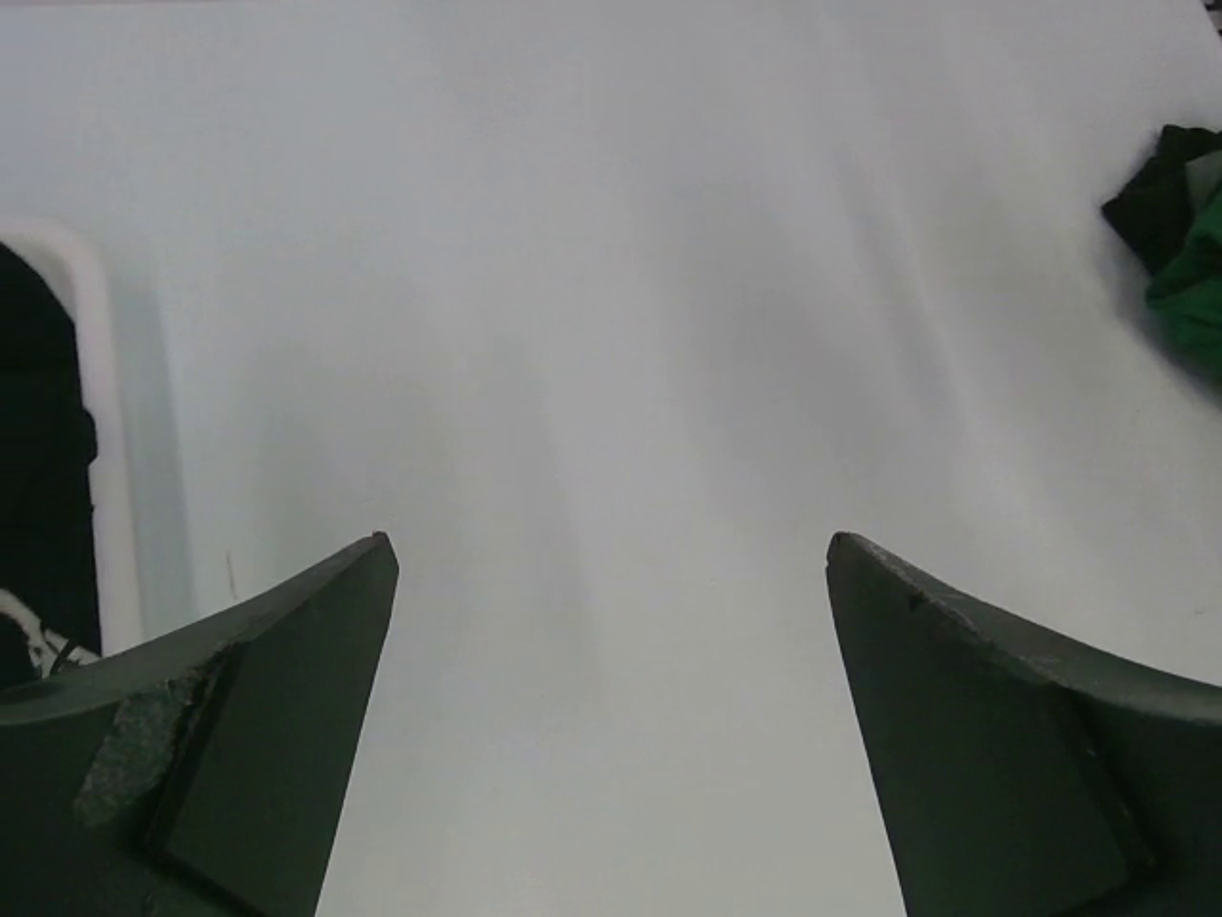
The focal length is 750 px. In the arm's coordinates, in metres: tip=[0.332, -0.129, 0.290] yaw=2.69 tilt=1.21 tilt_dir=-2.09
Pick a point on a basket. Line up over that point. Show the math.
Basket: at (96, 440)
Where the gripper would land: (533, 658)
Error right in the image: about -0.189 m
Error up in the image: about 0.077 m
Image right, in the arm's axes = (cos(yaw), sin(yaw)) = (cos(2.69), sin(2.69)) = (-0.900, 0.436)
Image up, in the arm's axes = (-sin(yaw), cos(yaw)) = (-0.436, -0.900)
Move = error right * image right + error up * image up = -0.189 * (-0.900, 0.436) + 0.077 * (-0.436, -0.900) = (0.137, -0.152) m
Goal = tip + move = (0.332, -0.129) + (0.137, -0.152) = (0.469, -0.281) m
Distance to move = sqrt(0.137^2 + (-0.152)^2) = 0.205 m
Lined up before moving (within 0.02 m)? 0.205 >= 0.02, so no
